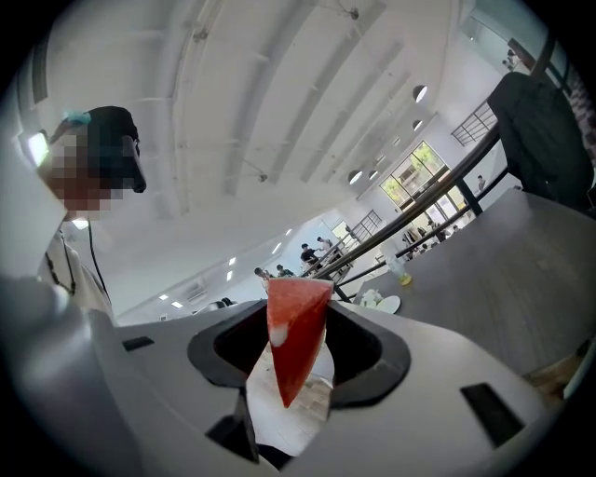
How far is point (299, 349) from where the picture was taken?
83 mm

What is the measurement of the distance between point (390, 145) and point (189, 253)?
807.4 centimetres

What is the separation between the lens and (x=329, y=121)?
3376mm

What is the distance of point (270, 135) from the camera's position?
2833 millimetres

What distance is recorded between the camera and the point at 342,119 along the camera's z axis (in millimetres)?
3455

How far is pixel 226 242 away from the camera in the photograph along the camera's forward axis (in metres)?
2.681

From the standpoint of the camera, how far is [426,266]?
60.0cm

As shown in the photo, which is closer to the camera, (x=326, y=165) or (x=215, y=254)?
(x=215, y=254)

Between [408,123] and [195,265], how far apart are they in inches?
338.91

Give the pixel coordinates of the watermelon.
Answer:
(296,340)

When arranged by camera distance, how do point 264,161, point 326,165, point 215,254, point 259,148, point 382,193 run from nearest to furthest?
point 215,254, point 259,148, point 264,161, point 326,165, point 382,193

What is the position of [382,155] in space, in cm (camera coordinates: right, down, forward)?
(397.7, -365.6, 544.9)

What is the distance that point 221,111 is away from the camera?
1.666 m

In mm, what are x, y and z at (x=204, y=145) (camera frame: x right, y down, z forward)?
(-1605, -1529, 1949)

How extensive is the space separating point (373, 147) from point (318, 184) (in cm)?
332.4

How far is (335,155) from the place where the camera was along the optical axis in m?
4.758

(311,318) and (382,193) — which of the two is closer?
(311,318)

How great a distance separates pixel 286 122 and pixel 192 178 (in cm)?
239.8
